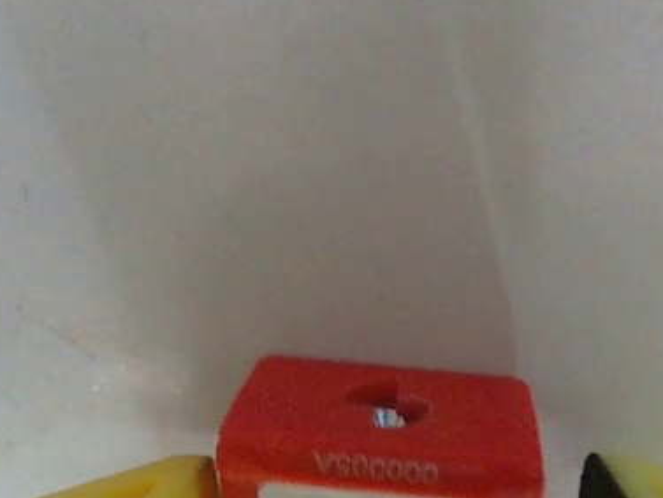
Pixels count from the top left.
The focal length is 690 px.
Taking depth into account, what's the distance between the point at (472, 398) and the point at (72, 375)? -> roughly 6.0 centimeters
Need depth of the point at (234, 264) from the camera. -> roughly 9.7 centimeters
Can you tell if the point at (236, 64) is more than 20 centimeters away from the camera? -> no
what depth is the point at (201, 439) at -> roughly 10.7 centimeters
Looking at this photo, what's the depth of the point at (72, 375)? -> roughly 10.7 centimeters
